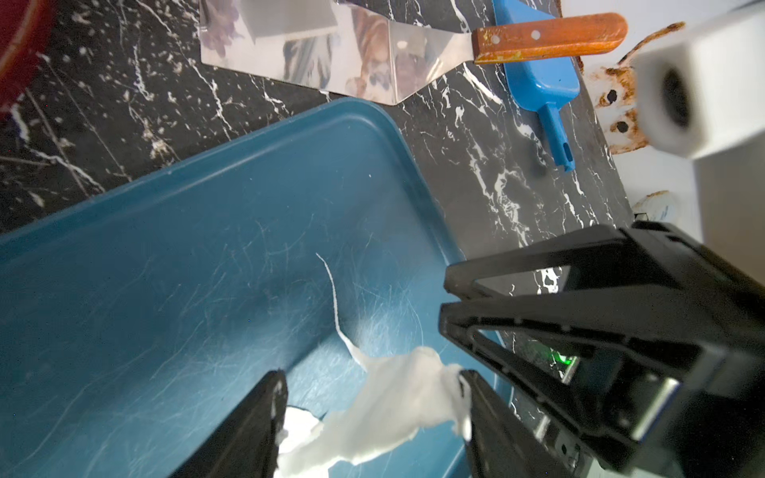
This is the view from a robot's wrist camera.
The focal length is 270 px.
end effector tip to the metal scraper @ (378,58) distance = 21 cm
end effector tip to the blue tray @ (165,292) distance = 11 cm
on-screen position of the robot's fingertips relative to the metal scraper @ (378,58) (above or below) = below
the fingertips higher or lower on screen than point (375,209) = lower
